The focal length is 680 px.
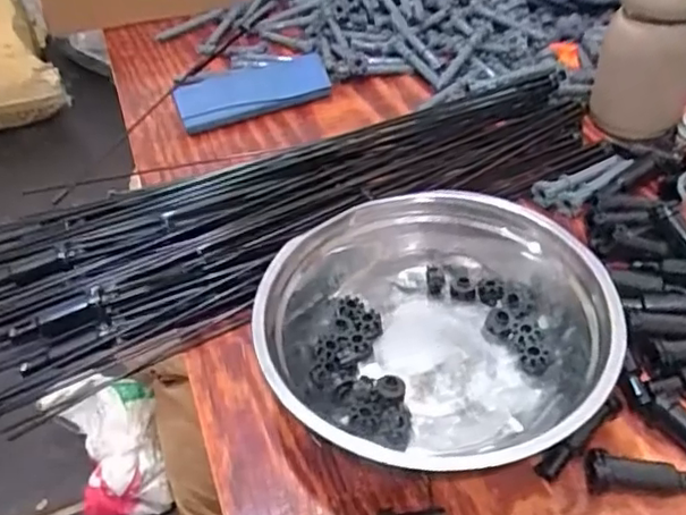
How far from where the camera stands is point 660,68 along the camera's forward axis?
60.9cm

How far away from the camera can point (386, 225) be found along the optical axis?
515 millimetres

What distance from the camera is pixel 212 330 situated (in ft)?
1.652

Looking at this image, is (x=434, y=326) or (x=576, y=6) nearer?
(x=434, y=326)

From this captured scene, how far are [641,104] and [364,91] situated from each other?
277 mm

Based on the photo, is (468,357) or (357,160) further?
(357,160)

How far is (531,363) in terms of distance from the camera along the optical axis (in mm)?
459

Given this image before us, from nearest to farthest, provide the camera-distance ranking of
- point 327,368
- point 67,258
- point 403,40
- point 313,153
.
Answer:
point 327,368, point 67,258, point 313,153, point 403,40

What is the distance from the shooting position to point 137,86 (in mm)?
809

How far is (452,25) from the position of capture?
0.785 m

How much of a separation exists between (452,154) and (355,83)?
0.190 m

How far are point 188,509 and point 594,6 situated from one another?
957 millimetres

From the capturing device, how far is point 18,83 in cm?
207.4

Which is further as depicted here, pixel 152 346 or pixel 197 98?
pixel 197 98

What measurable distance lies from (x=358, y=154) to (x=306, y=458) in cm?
27.4

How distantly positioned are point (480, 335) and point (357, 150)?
202 millimetres

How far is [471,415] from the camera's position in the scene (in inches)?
17.35

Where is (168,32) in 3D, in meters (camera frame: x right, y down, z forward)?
(-0.232, -0.298, 0.881)

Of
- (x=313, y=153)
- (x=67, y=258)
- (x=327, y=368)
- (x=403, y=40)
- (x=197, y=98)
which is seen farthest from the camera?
(x=403, y=40)

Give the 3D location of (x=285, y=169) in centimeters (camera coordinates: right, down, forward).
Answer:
(-5.1, -7.7, 58.5)

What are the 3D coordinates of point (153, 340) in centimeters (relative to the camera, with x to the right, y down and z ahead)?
(-13.9, 6.1, 49.8)

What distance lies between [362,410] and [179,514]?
836mm

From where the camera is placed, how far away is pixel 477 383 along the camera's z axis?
45.5 centimetres
